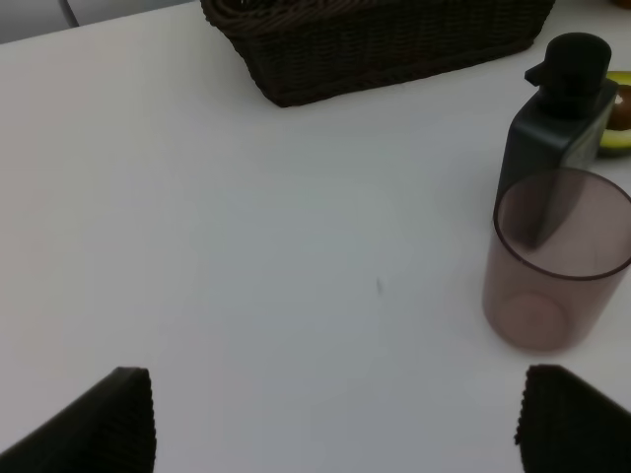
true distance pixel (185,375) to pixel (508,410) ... 0.191 metres
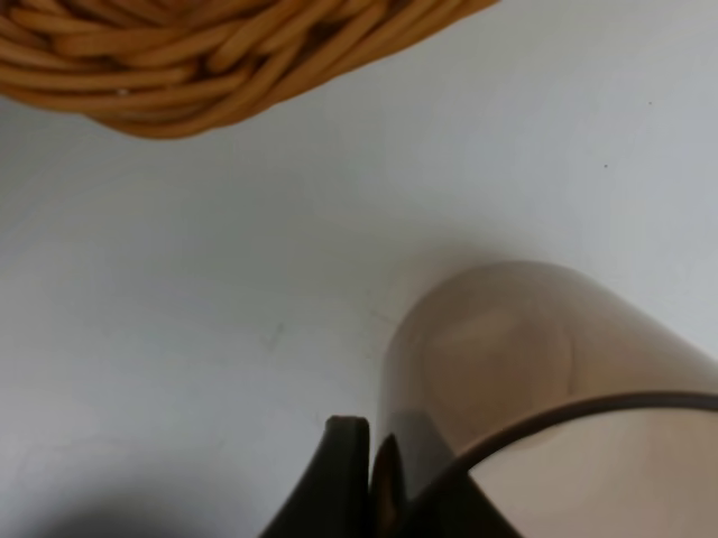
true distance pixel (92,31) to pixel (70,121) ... 0.075 metres
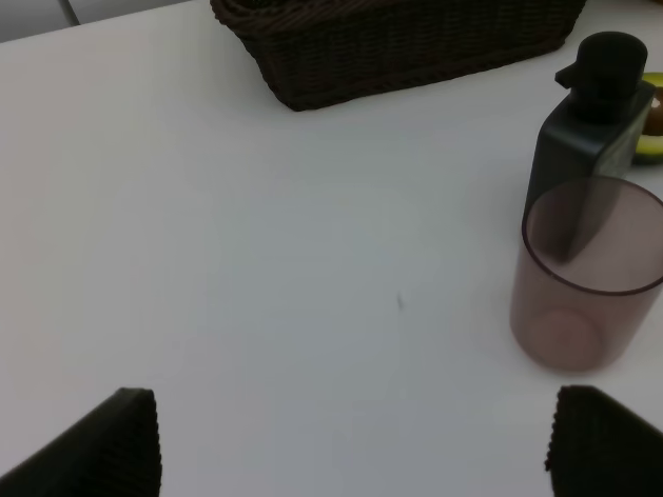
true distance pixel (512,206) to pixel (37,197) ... 0.338 metres
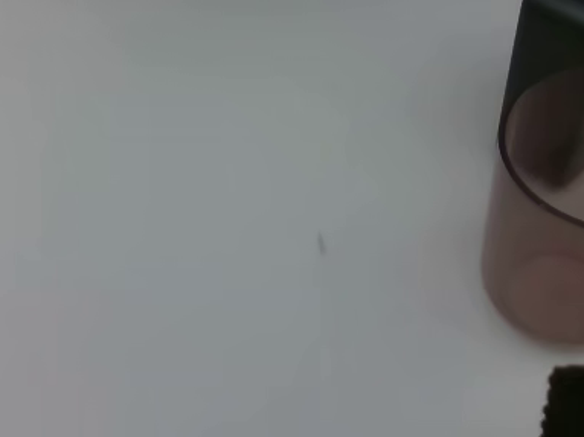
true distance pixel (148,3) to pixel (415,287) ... 0.210 metres
